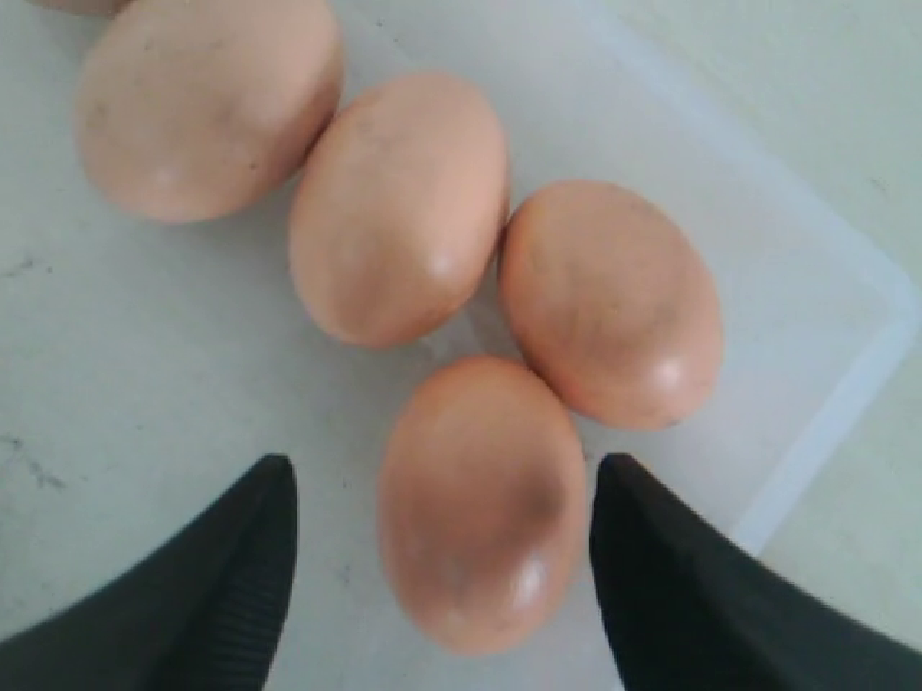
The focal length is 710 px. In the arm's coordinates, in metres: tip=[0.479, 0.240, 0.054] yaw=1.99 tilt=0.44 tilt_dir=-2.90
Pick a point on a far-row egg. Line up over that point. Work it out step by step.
Far-row egg: pixel (483, 504)
Where the gripper would land: (451, 497)
Offset right in the image ≈ 0.005 m
Offset up in the image ≈ -0.001 m
Image right, in the arm's axes = (cos(yaw), sin(yaw)) = (cos(1.99), sin(1.99)) = (-0.407, 0.913)
Image up, in the arm's axes = (-sin(yaw), cos(yaw)) = (-0.913, -0.407)
Move = offset right · image right + offset up · image up = 0.005 · (-0.407, 0.913) + (-0.001) · (-0.913, -0.407) = (-0.001, 0.005) m
Goal = tip + move = (0.479, 0.240) + (-0.001, 0.005) = (0.478, 0.245) m
Distance to move = √((-0.001)² + 0.005²) = 0.005 m
Lined up before moving (within 0.02 m)? 0.005 < 0.02, so yes
